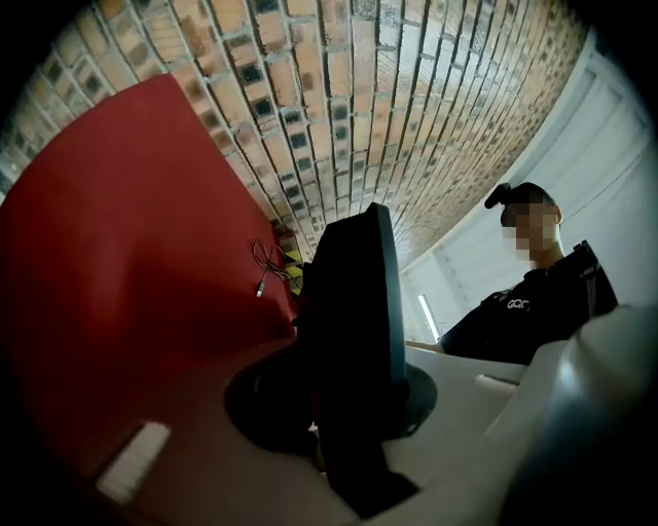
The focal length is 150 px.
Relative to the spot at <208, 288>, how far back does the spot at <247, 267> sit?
Something like 13 cm.
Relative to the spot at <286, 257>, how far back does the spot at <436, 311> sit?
Something like 229 cm.
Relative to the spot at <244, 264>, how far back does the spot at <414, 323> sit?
Something like 380 cm.
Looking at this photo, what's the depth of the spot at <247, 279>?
Around 28 cm.
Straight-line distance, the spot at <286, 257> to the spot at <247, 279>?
roughly 37 cm
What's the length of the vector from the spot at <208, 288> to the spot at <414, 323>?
It's about 512 cm.
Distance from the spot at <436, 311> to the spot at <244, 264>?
Roughly 385 cm in a straight line.
